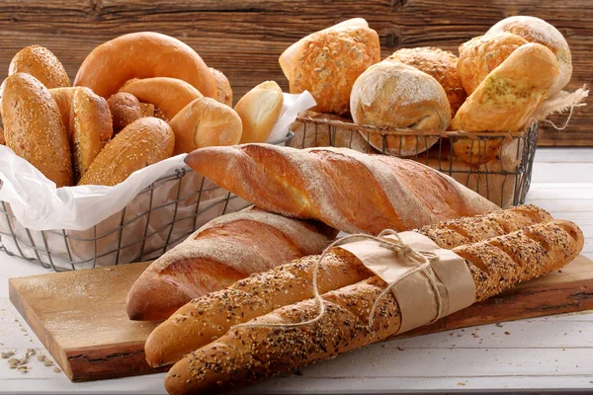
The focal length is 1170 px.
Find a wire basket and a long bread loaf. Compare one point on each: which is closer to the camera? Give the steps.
Wire basket: at (437, 152), depth ~ 156.1 cm
Long bread loaf: at (298, 285), depth ~ 112.2 cm
Comparison: 112.2 < 156.1
Answer: long bread loaf
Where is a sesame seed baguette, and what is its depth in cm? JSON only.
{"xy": [355, 312], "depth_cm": 110.3}
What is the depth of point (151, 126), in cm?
132.2
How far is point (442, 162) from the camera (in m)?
1.54
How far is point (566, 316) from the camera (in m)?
1.23
